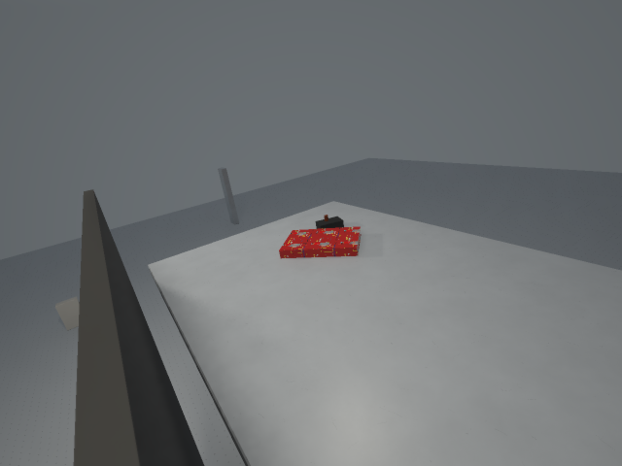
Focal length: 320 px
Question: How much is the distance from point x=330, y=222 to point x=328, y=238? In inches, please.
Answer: 4.1 inches.

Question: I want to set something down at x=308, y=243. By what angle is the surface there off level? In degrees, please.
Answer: 0 deg.

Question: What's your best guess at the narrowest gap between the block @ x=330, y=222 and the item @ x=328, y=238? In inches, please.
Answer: 0.7 inches.

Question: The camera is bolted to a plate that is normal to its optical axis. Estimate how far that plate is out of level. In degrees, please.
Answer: 69 deg.

